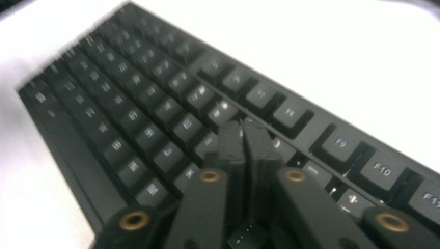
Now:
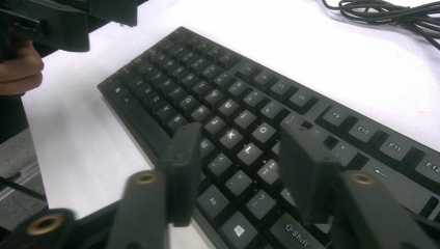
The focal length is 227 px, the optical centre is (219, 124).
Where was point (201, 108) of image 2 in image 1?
[151, 129]
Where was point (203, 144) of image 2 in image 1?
[152, 189]
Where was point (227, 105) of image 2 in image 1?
[186, 124]
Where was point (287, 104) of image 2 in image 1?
[270, 121]
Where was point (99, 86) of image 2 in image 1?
[19, 92]
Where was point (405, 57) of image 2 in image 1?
[425, 41]
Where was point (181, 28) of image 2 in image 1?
[128, 5]
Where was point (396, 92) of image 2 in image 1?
[417, 95]
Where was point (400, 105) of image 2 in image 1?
[423, 114]
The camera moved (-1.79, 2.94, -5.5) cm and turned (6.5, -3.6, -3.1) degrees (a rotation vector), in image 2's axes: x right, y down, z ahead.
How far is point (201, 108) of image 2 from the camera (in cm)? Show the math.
In image 1: (151, 129)
Lens distortion: small
Without the rotation = (151, 129) rotated by (-6.5, 3.6, 3.1) degrees = (165, 151)
Parallax in y = 151 - 108 = 43 px
Pixels from centre = 151 - 124 = 27 px
Depth = (focal length × move down - pixels from centre × move ahead) / parallax = (227 × 2.94 - 27 × (-5.5)) / 43 = (667.38 - (-148.5)) / 43 = 815.88 / 43 = 19.0 cm
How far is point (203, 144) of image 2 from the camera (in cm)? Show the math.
In image 1: (152, 189)
Lens distortion: small
Without the rotation = (152, 189) rotated by (-6.5, 3.6, 3.1) degrees = (161, 213)
Parallax in y = 213 - 144 = 69 px
Pixels from centre = 213 - 124 = 89 px
Depth = (focal length × move down - pixels from centre × move ahead) / parallax = (227 × 2.94 - 89 × (-5.5)) / 69 = (667.38 - (-489.5)) / 69 = 1156.88 / 69 = 16.8 cm
